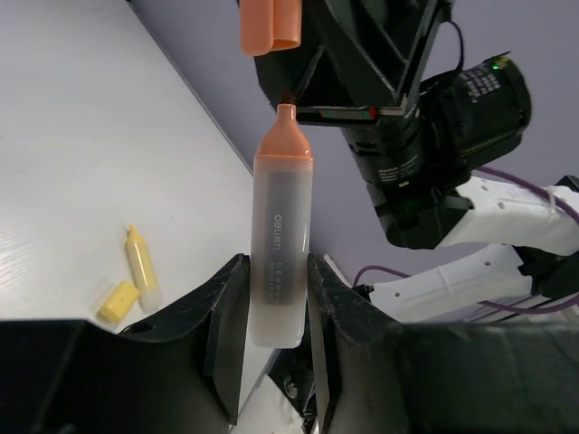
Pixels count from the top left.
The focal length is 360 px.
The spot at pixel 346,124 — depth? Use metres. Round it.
It's roughly 0.20 metres from the lens.

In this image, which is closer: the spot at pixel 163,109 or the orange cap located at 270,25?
That's the orange cap located at 270,25.

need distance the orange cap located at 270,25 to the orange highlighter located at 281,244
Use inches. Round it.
Best guess: 3 inches.

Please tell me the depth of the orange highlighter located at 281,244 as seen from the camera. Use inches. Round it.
The depth is 6 inches.

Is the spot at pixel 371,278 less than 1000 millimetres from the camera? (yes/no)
Yes

